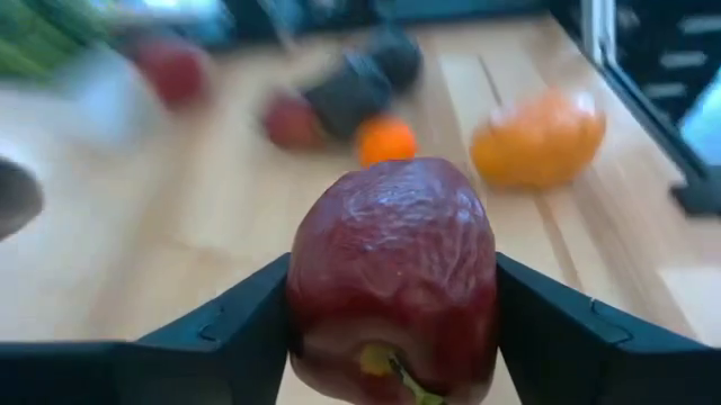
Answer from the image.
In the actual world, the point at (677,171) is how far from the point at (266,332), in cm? 30.3cm
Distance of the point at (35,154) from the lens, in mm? 350mm
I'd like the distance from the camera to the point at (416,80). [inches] 13.3in
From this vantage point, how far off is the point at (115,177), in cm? 31.6cm
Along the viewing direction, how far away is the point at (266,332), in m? 0.076m
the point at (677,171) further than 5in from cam yes
